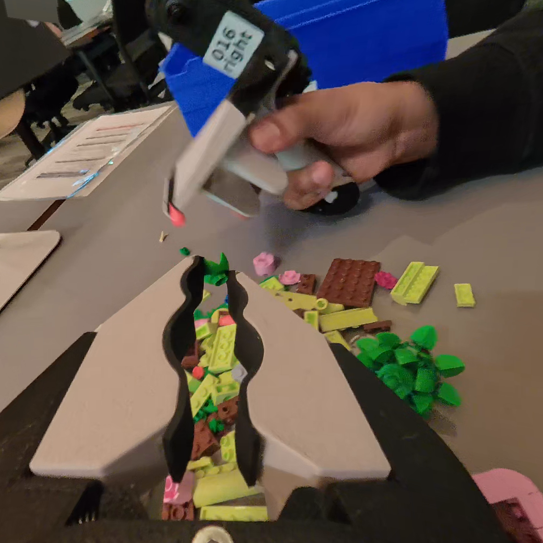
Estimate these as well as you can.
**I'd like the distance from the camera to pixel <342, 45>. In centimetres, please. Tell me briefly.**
I'd say 40.8 cm.

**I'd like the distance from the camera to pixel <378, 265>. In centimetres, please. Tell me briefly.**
I'd say 26.3 cm.

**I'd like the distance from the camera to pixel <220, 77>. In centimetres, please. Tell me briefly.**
I'd say 41.6 cm.

